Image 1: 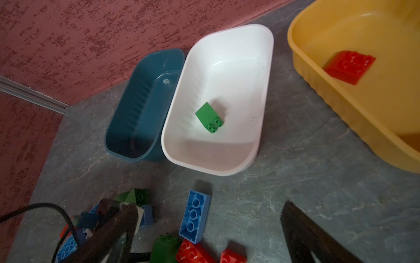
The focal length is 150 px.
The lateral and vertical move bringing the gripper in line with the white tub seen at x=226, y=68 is 1.9 in right and 2.0 in up.
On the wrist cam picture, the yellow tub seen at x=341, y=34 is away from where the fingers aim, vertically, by 4.2 in up.
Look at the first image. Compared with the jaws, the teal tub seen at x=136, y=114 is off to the left.
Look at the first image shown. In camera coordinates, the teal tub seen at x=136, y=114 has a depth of 15.3 in.
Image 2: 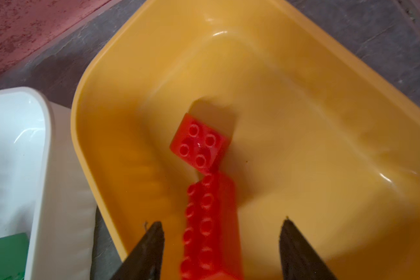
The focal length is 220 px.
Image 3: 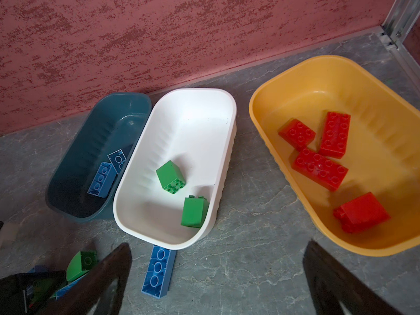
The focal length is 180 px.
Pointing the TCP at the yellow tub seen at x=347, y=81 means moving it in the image up.
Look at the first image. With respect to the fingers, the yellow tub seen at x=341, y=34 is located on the right.
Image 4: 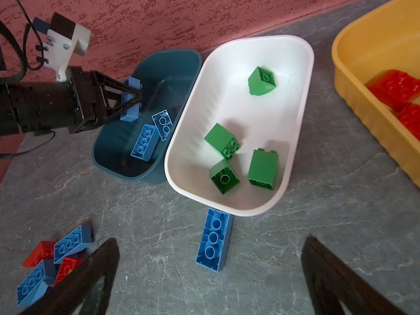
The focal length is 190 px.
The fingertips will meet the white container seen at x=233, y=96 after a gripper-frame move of 2.0 in right, 0.1 in up and 11.1 in forward.
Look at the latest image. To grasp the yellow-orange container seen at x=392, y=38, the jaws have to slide right.
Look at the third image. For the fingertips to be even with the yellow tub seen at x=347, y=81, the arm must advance 8.8 in.
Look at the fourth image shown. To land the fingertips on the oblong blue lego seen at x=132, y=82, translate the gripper 4.9 in left, 1.1 in up and 10.6 in forward.
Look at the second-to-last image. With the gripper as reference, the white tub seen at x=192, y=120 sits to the left.
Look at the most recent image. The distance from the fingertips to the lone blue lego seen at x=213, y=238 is 6.5 in.
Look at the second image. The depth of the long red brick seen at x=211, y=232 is 4.8 in.
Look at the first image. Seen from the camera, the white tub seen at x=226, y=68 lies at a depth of 12.8 in.
